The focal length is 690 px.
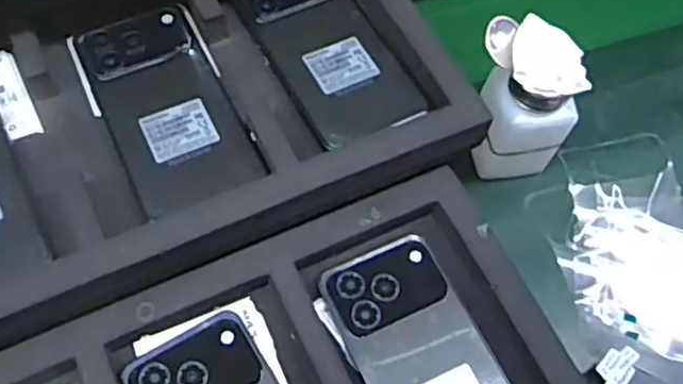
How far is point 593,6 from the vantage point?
0.612 m

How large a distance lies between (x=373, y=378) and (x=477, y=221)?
0.388 feet

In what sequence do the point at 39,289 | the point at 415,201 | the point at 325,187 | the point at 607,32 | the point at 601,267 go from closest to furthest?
the point at 39,289
the point at 325,187
the point at 415,201
the point at 601,267
the point at 607,32

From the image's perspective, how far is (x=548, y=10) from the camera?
0.614 meters

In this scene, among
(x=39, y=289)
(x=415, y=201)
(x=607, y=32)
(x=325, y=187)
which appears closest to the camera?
(x=39, y=289)

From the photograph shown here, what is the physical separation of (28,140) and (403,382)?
0.886ft

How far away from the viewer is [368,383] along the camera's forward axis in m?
0.400

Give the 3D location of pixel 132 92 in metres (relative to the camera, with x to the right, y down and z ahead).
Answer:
(-0.133, -0.063, 0.440)

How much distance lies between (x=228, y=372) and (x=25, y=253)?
12.9 centimetres

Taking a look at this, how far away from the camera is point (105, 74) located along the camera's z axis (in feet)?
1.461

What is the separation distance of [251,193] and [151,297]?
0.275 feet

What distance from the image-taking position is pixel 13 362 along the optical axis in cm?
37.6

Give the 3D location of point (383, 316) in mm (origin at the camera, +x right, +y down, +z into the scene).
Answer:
(25, 74, 414)

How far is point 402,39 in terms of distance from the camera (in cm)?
46.3

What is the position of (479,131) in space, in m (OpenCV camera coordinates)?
(0.086, -0.038, 0.435)

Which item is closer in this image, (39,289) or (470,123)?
(39,289)

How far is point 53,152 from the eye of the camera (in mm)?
421

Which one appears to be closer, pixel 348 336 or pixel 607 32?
pixel 348 336

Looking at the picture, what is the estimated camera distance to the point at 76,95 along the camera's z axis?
445 mm

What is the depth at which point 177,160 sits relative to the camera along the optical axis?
414 millimetres

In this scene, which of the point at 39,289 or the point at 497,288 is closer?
the point at 39,289

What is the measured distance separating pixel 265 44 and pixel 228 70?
0.032 meters

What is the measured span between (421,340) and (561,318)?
0.125 m
